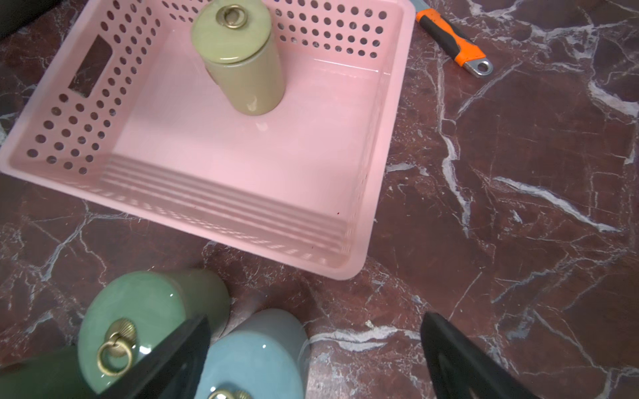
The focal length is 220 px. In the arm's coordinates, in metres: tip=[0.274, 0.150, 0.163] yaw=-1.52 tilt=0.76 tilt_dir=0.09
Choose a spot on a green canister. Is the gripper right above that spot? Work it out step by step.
Green canister: at (138, 310)
Going straight down, the gripper lands at: (320, 292)
Offset right in the picture: about -0.126 m
Offset up in the picture: about -0.007 m
Picture right, in the arm's axes = (cos(yaw), sin(yaw)) = (cos(-1.52), sin(-1.52)) = (0.051, -0.999)
Picture up, in the arm's axes = (-sin(yaw), cos(yaw)) = (0.999, 0.051)
Move = offset right * picture right + offset up * picture up = -0.126 * (0.051, -0.999) + (-0.007) * (0.999, 0.051) = (-0.013, 0.126) m
Goal = tip + move = (0.274, 0.150) + (-0.013, 0.126) = (0.261, 0.276) m
Distance to move = sqrt((-0.013)^2 + 0.126^2) = 0.127 m
Lined up (within 0.02 m)? 0.127 >= 0.02, so no
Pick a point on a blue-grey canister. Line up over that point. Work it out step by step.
Blue-grey canister: at (255, 349)
Going straight down, the gripper lands at: (320, 292)
Offset right in the picture: about -0.041 m
Offset up in the picture: about -0.028 m
Picture right, in the arm's axes = (cos(yaw), sin(yaw)) = (cos(-1.52), sin(-1.52)) = (0.051, -0.999)
Picture up, in the arm's axes = (-sin(yaw), cos(yaw)) = (0.999, 0.051)
Move = offset right * picture right + offset up * picture up = -0.041 * (0.051, -0.999) + (-0.028) * (0.999, 0.051) = (-0.030, 0.040) m
Goal = tip + move = (0.274, 0.150) + (-0.030, 0.040) = (0.244, 0.190) m
Distance to move = sqrt((-0.030)^2 + 0.040^2) = 0.050 m
Lined up before moving (within 0.02 m)? 0.050 >= 0.02, so no
